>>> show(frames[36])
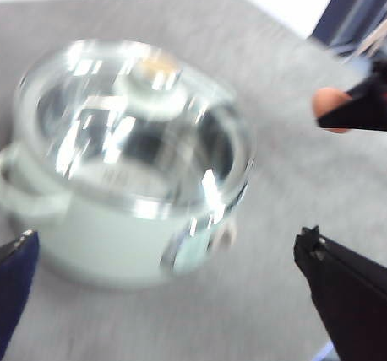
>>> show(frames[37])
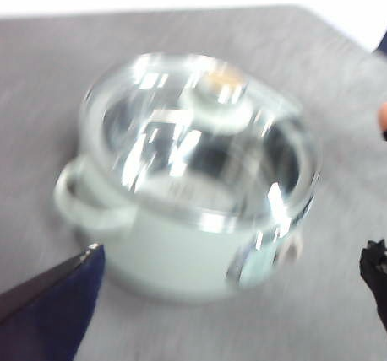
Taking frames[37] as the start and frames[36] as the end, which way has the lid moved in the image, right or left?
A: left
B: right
A
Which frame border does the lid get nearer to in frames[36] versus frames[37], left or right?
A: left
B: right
A
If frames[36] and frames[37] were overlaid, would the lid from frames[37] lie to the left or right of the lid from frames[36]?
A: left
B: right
B
